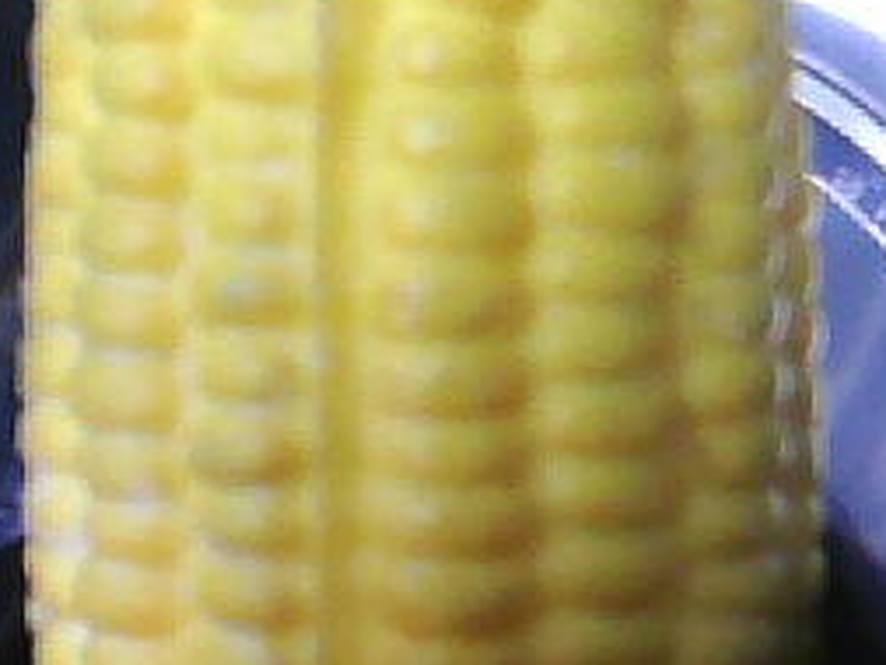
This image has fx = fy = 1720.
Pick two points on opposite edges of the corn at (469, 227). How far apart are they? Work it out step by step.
Real size ~ 4.3 cm
Edge pixels: (26, 227), (810, 227)
Apparent size = 810 - 26 = 784 px
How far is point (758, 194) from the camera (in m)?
0.091
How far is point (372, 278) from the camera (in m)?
0.083
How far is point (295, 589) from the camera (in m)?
0.083
